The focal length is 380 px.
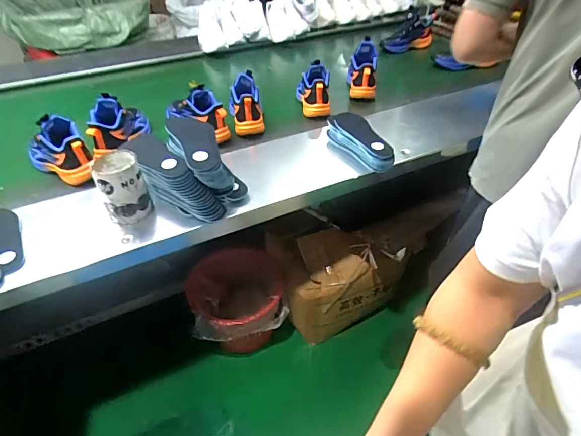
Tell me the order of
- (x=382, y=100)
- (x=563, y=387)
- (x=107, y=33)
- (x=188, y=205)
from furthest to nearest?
(x=107, y=33)
(x=382, y=100)
(x=188, y=205)
(x=563, y=387)

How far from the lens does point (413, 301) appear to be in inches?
53.46

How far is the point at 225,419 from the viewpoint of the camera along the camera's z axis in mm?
1107

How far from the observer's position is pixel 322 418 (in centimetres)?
113.7

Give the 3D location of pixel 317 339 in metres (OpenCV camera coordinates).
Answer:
(0.091, 0.413, 1.295)

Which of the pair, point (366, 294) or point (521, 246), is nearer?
point (521, 246)

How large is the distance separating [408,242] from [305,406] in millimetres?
583

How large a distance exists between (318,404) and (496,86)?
118.3 cm

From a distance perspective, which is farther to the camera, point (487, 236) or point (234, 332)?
point (234, 332)

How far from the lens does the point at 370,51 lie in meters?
1.315

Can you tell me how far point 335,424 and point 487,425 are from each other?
64.8 centimetres

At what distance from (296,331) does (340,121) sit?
2.386 feet

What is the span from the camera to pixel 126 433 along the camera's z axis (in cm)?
110.0

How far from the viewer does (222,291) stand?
1.271m

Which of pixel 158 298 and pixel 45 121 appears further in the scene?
pixel 158 298

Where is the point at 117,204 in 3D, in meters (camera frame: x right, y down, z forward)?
(-0.330, -0.025, 0.726)

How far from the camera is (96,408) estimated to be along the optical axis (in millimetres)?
1121

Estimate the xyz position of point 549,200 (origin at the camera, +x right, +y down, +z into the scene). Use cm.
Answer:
(17.8, -1.2, 26.3)

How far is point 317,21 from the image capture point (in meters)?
2.132

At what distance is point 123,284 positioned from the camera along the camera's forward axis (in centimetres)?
115.9

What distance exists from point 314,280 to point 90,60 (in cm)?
196.3

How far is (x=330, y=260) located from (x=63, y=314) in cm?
85.7

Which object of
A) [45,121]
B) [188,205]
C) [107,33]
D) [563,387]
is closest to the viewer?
[563,387]
